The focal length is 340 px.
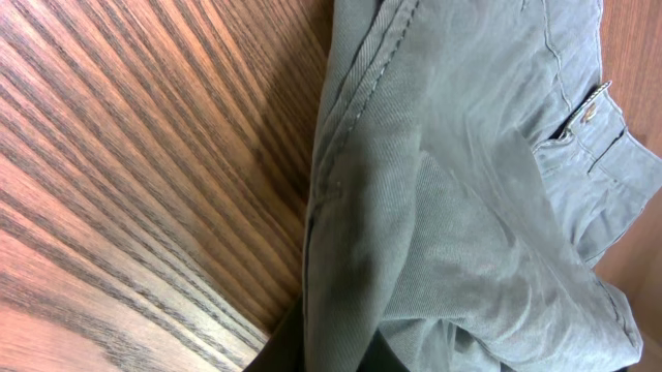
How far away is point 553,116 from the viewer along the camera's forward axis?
0.783 feet

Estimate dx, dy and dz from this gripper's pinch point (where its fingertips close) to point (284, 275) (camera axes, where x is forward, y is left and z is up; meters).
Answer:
(0.090, 0.025, -0.015)

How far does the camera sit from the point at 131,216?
12.9 cm

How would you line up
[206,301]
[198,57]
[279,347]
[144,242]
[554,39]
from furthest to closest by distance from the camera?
[554,39] → [206,301] → [144,242] → [198,57] → [279,347]

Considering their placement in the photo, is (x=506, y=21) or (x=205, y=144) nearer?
(x=205, y=144)

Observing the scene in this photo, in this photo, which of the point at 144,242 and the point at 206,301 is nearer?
the point at 144,242

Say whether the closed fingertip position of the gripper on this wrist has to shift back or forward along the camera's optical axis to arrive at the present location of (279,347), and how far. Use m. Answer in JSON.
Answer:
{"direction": "back", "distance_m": 0.033}

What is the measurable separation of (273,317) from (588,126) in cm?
28.4

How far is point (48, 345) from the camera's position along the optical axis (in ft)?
0.452

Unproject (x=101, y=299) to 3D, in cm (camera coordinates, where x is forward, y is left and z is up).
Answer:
(14.0, 9.7, -4.7)

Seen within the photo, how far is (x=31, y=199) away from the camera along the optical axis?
0.110 m

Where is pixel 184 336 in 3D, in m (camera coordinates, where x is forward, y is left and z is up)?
(0.171, 0.076, -0.077)

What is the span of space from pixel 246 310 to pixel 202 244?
55mm

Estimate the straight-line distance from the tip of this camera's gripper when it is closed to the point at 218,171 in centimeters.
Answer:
7.4

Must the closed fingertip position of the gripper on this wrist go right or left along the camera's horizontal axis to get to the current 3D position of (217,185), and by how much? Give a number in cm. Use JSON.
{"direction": "left", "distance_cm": 4.7}

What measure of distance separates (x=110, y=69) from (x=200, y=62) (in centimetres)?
2.7

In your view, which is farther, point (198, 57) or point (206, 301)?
point (206, 301)

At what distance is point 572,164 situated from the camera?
0.953ft

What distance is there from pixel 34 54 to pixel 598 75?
12.55 inches

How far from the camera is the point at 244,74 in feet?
0.408

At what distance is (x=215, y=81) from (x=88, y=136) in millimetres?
45

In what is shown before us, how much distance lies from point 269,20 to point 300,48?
1.6cm

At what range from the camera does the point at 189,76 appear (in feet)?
0.380

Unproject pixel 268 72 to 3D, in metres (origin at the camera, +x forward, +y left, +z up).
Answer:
(0.128, 0.024, 0.044)

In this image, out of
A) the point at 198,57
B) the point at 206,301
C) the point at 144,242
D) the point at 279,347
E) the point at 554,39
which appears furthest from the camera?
the point at 554,39

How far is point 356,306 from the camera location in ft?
0.262

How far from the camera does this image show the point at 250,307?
184 mm
